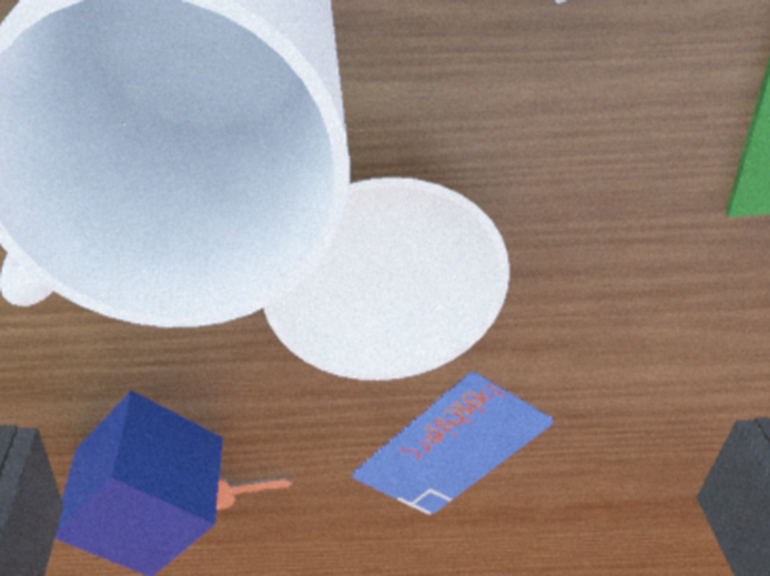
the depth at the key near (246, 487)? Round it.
Roughly 15 inches.
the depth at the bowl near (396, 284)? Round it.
Roughly 12 inches.
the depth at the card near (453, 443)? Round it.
Roughly 15 inches.
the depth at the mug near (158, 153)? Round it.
Roughly 9 inches.
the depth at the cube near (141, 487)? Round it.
Roughly 12 inches.
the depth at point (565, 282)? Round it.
Roughly 12 inches.
